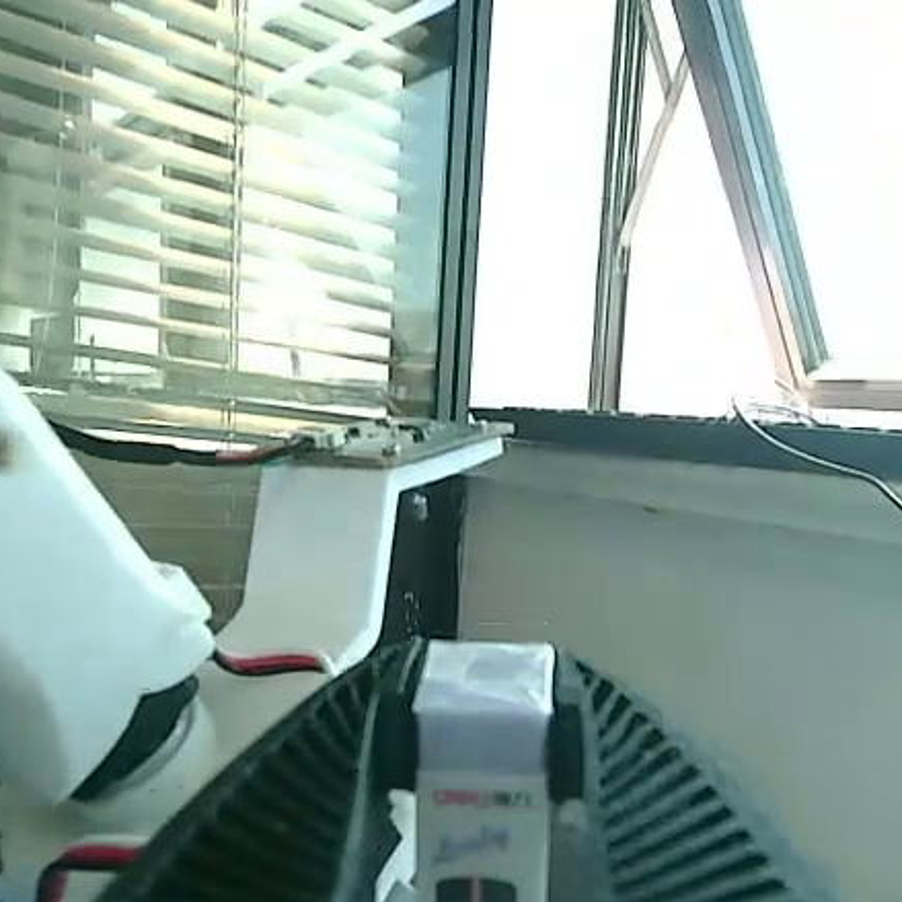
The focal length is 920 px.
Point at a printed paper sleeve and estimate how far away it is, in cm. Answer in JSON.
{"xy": [481, 792], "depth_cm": 11.6}
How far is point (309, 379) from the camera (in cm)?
71.7
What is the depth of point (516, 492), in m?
0.723
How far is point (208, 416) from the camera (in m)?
0.671
